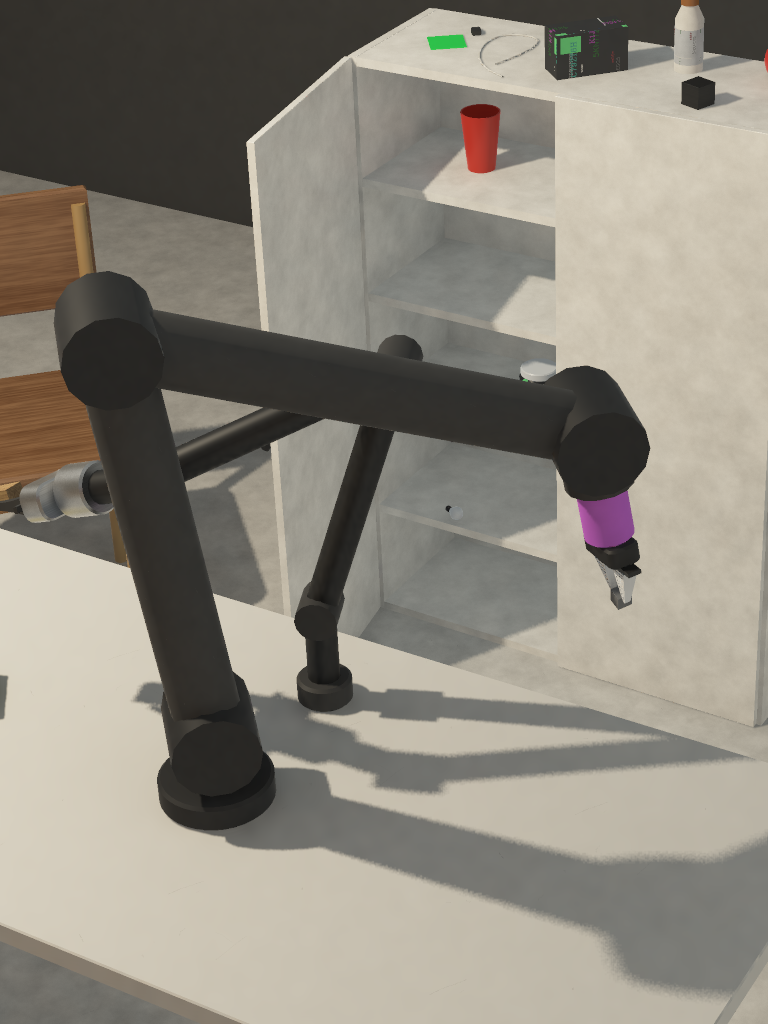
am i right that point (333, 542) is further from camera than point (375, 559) No
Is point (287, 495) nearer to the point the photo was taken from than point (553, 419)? No
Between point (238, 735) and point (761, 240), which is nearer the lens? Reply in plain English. Point (238, 735) is closer.
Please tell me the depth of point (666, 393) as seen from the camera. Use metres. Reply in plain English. 3.99 meters, roughly.
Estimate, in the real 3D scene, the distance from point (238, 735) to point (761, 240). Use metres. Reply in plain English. approx 1.52 meters
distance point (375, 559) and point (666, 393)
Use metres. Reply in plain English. My estimate is 0.83 meters.
